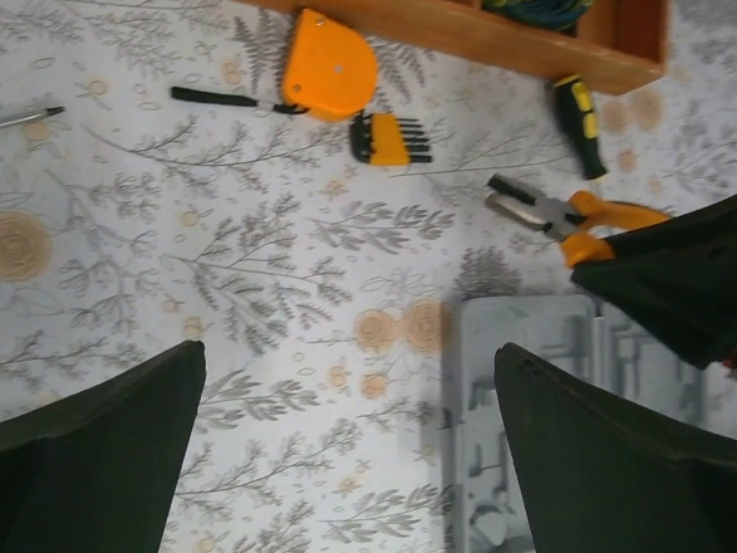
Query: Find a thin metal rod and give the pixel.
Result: (x=6, y=121)
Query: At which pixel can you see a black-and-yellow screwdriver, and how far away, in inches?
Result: (x=578, y=121), 15.1 inches
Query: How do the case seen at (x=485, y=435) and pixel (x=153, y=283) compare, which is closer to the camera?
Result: pixel (x=153, y=283)
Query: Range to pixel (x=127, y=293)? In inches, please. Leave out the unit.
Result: 11.1
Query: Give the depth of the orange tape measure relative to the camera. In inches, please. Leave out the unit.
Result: 12.1
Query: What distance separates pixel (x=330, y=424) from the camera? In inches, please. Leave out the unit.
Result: 12.8
